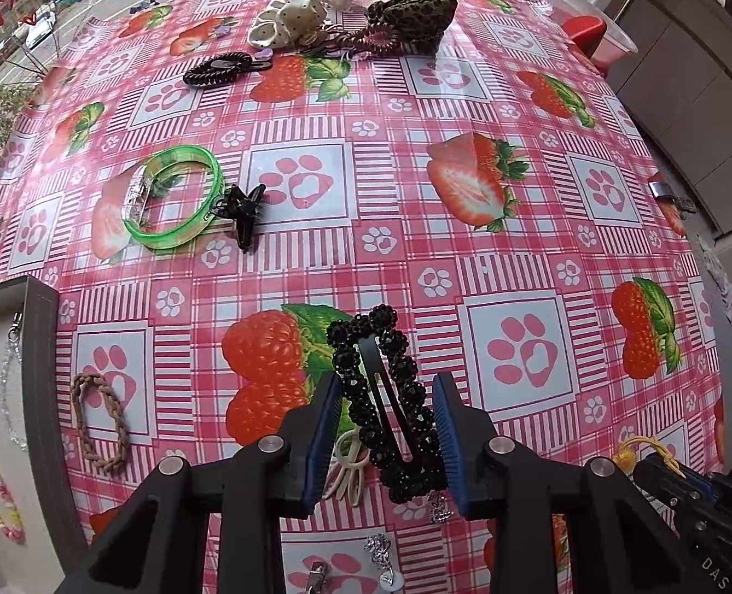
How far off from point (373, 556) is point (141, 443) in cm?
14.5

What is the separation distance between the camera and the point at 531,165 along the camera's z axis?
22.8 cm

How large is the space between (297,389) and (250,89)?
0.241 m

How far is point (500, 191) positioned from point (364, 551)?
0.245 m

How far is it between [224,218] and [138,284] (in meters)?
0.071

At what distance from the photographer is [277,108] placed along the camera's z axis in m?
0.229

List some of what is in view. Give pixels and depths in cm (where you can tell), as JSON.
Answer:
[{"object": "white hair tie", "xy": [348, 470]}, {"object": "grey tray", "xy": [36, 358]}, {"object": "braided brown tie", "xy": [99, 421]}, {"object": "table", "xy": [493, 260], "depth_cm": 19.8}, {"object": "silver chain", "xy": [12, 391]}, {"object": "black beaded hair clip", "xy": [384, 407]}]

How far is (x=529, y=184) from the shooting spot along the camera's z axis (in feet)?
0.727

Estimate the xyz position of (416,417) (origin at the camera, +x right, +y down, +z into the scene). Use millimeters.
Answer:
(18, 44, 116)

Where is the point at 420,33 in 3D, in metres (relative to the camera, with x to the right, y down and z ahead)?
(0.046, -0.245, 0.240)

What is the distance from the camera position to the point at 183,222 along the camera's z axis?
19.5 cm

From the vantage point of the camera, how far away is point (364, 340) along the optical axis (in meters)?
0.126

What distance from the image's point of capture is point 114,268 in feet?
0.600

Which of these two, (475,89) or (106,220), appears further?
(475,89)

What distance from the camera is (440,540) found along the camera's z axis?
14.9 cm

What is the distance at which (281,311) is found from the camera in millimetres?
183

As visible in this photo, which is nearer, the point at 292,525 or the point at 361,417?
the point at 361,417

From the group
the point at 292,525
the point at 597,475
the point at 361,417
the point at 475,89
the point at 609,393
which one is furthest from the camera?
the point at 475,89
